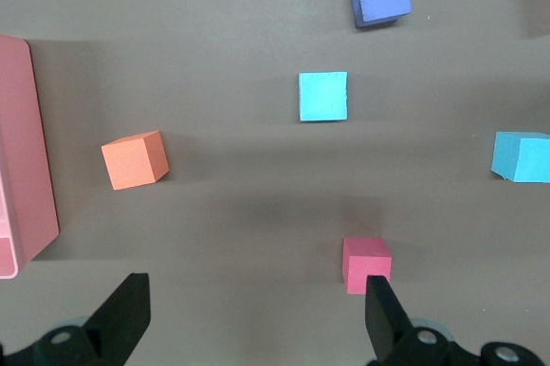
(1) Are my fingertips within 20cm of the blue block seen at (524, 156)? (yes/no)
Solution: No
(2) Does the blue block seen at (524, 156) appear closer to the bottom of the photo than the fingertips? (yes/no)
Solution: No
